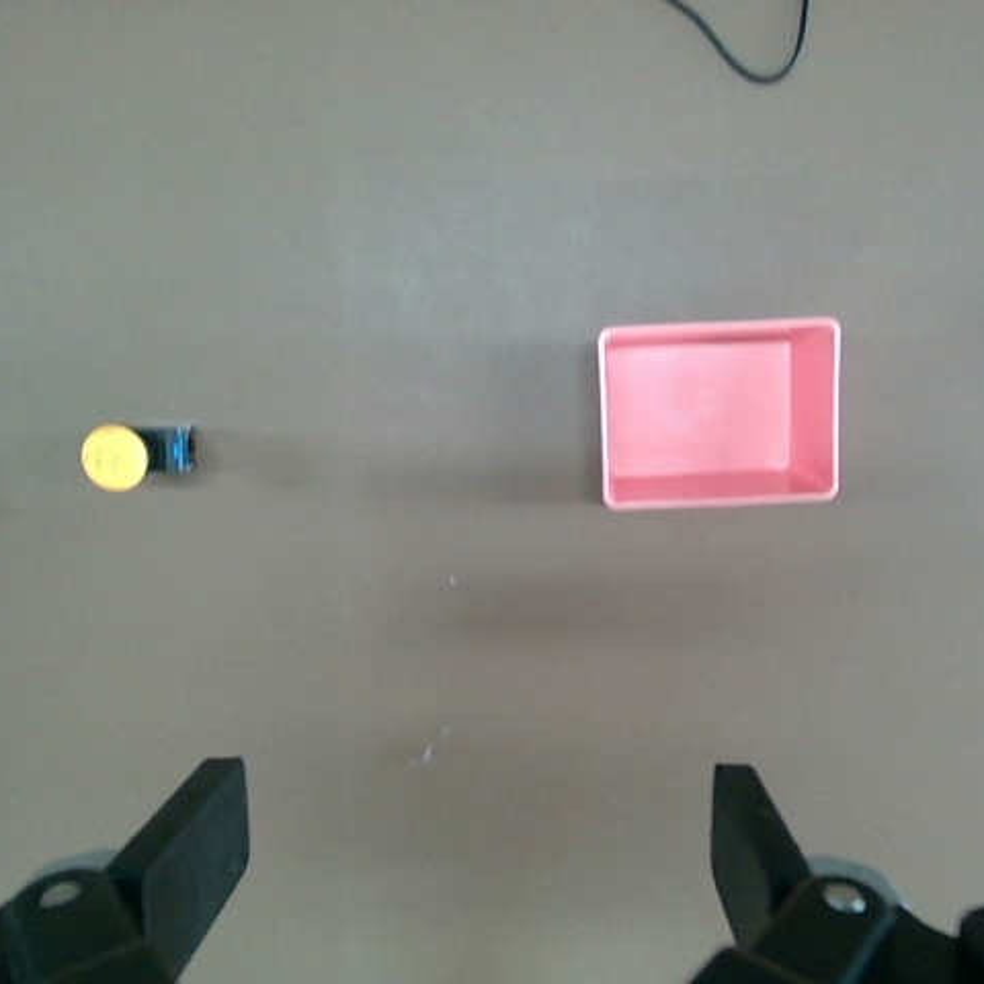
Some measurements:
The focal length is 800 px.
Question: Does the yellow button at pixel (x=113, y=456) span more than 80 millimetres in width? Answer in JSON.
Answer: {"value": false}

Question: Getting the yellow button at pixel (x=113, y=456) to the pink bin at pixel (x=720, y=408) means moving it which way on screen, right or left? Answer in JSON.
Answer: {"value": "right"}

